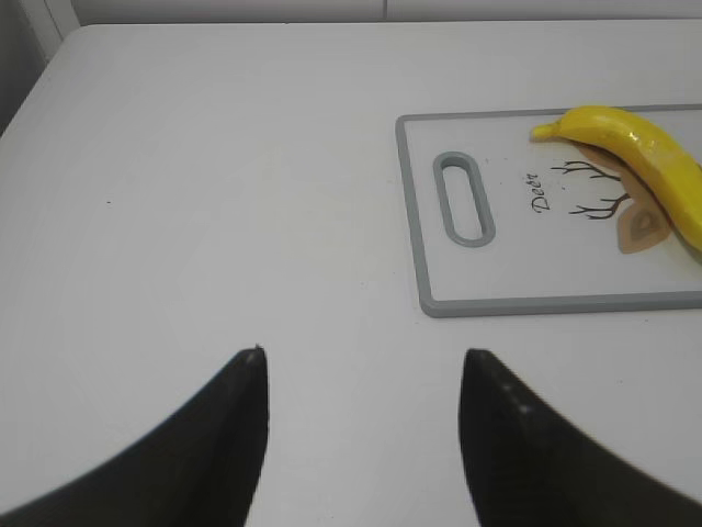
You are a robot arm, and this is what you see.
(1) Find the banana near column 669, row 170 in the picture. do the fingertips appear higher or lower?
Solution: lower
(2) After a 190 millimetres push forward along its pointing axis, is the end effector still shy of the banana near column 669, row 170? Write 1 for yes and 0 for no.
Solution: 1
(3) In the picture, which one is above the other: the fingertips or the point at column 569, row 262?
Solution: the point at column 569, row 262
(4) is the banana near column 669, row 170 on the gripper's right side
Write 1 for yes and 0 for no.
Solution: 1
